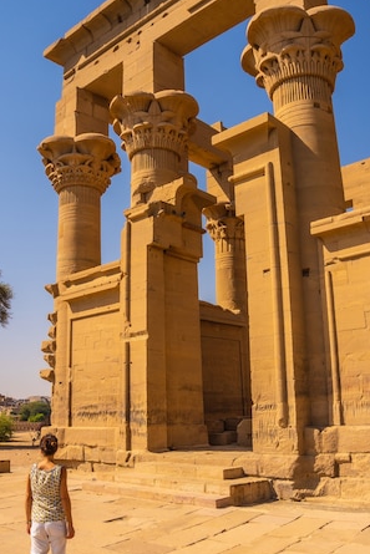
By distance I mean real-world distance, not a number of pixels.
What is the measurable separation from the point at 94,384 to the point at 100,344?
2.83 feet

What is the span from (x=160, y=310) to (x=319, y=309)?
3461 millimetres

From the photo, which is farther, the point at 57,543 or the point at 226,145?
the point at 226,145

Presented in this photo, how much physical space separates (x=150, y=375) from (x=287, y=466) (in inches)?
135

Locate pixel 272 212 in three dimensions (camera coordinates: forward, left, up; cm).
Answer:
(888, -139, 103)

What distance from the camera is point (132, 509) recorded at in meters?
6.91

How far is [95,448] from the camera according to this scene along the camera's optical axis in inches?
448

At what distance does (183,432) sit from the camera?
10.8 meters

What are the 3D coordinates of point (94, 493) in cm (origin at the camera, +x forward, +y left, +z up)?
(832, 137, -328)

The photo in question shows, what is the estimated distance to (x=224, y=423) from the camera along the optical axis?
12.5 metres

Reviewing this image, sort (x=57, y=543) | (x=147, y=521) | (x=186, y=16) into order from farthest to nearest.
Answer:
(x=186, y=16) → (x=147, y=521) → (x=57, y=543)

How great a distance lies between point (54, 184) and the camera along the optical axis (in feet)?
47.6

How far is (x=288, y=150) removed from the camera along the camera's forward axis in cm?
925

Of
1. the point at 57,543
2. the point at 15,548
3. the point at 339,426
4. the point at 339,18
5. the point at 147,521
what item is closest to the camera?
the point at 57,543

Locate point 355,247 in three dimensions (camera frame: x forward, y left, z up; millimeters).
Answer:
(8180, -2524, 440)

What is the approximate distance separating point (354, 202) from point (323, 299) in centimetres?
777

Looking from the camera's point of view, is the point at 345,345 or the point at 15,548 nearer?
the point at 15,548

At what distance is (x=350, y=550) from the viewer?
4733mm

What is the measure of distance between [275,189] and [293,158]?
0.73 m

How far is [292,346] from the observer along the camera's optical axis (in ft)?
27.1

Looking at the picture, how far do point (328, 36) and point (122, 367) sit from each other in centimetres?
703

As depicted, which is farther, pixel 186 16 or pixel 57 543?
pixel 186 16

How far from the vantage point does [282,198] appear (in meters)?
8.83
